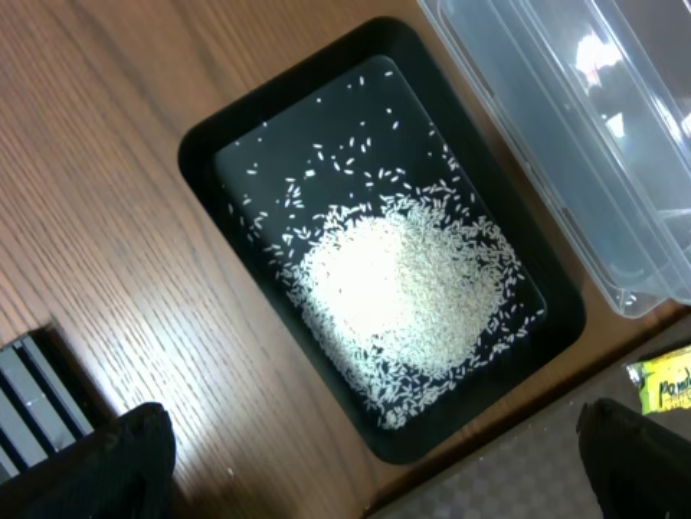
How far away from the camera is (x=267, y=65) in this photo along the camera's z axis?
0.347 metres

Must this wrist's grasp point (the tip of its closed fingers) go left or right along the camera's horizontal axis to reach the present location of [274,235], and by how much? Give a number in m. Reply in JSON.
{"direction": "left", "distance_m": 0.057}

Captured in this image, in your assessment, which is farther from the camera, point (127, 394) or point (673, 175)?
point (673, 175)

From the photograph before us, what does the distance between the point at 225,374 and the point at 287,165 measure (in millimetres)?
160

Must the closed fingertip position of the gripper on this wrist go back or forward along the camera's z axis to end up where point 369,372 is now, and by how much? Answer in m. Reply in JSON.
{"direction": "forward", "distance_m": 0.259}

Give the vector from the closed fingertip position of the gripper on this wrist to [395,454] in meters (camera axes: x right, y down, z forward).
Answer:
(0.033, 0.114, 0.257)

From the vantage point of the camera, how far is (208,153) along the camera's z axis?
0.341 m

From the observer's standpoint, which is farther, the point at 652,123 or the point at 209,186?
the point at 652,123

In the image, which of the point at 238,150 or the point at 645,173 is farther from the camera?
the point at 645,173

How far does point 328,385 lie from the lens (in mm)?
351

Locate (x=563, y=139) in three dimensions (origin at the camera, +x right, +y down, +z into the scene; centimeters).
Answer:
(14.9, -8.2, 30.9)

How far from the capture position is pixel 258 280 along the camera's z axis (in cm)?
34.3

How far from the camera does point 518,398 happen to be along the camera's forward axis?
0.366 m

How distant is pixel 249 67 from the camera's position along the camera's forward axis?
34.6cm

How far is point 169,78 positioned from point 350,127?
134 millimetres

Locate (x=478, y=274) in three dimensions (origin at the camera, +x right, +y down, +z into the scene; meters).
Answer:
(0.105, 0.012, 0.362)

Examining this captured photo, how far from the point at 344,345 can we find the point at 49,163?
0.244 meters

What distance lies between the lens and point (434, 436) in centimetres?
35.4

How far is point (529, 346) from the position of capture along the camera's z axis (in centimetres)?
36.5

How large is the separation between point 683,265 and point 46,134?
1.411 ft

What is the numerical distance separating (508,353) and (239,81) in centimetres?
29.1

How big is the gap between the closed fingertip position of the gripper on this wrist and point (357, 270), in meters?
0.260

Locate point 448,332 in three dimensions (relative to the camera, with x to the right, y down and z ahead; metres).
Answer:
(0.080, 0.056, 0.359)

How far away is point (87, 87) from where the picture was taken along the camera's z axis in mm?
338

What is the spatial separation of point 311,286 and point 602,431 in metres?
0.277
